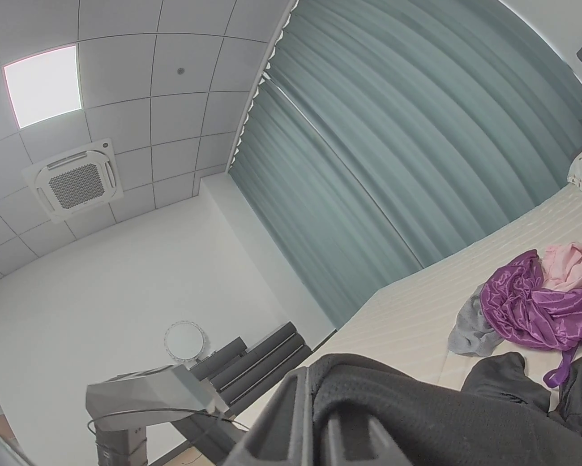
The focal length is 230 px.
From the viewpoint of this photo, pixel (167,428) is 193.1 centimeters away.
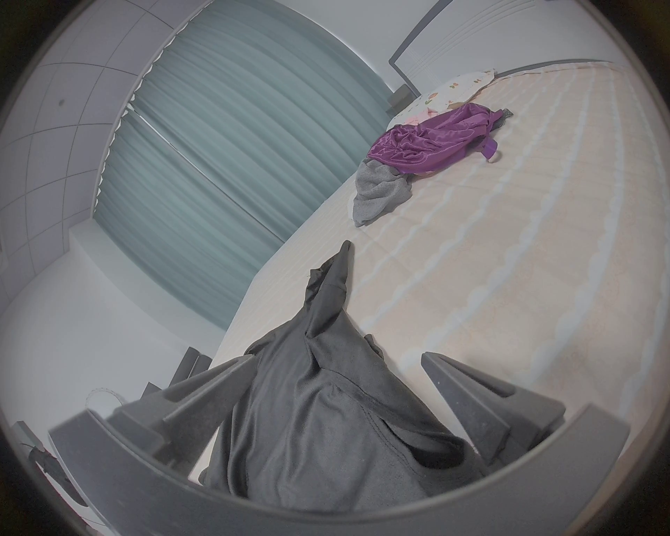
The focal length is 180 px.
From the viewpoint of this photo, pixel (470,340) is 12.1 centimeters away.
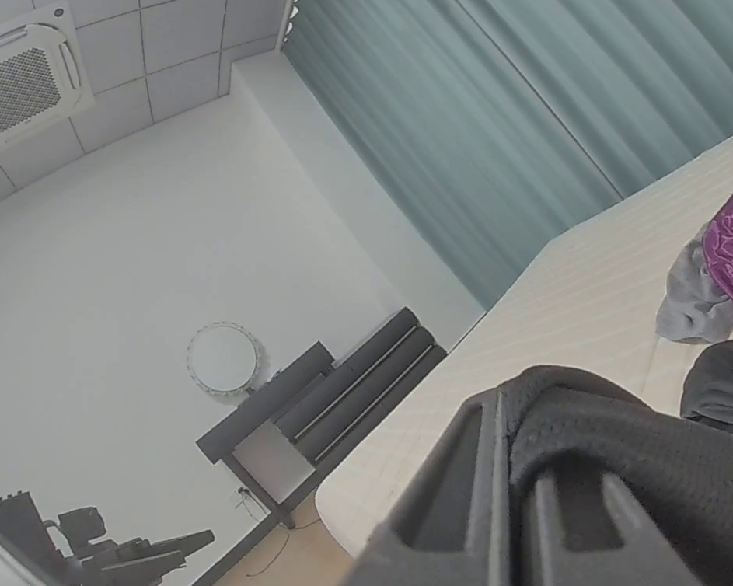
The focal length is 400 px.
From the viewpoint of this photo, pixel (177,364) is 288.6 centimeters away.
